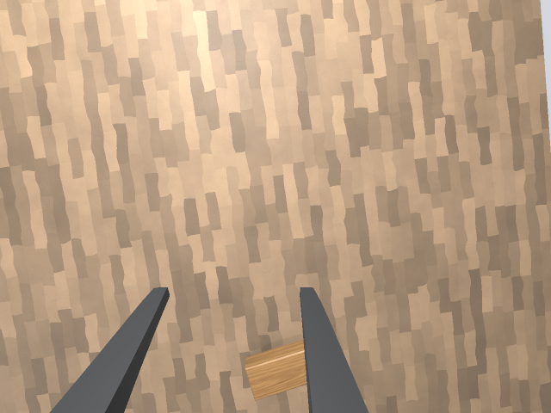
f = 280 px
(1) What is the Euclidean distance between the block at (276, 370) and the point at (274, 320) in cm? A rough figure will do. Don't use digits.
Solution: Five centimetres.
(2) Camera distance of the block at (276, 370) in cm? A rough figure will do. Don't use digits.
Solution: Twenty-eight centimetres.
(3) Please compute the straight-line distance between the point at (530, 121) and the point at (127, 111). (Unit: cm) A rough figure will do. Don't use digits.
Solution: Forty-three centimetres.
(4) The point at (262, 46) is how far from the camera in cm? A rough figure will do. Don't use digits.
Solution: Twenty-nine centimetres.
(5) what is distance of the point at (110, 322) to the camera
(Unit: cm) A rough figure will do. Don't use digits.
Solution: Thirty centimetres.
(6) The point at (530, 121) is how far from the camera in cm? A rough figure will do. Don't use digits.
Solution: Thirty-one centimetres.
